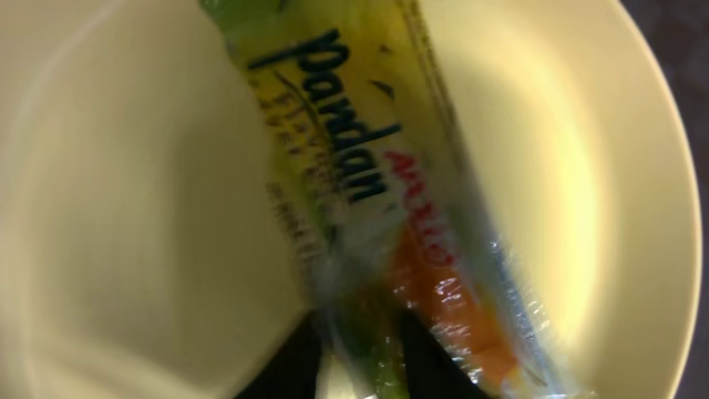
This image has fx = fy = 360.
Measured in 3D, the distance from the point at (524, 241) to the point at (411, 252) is 34 millimeters.
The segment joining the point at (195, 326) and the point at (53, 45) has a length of 76 millimeters.
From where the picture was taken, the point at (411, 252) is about 91 millimeters away.
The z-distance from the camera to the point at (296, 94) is 85 millimeters.
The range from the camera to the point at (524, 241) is 99 millimeters.
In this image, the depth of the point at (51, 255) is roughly 91 millimeters.
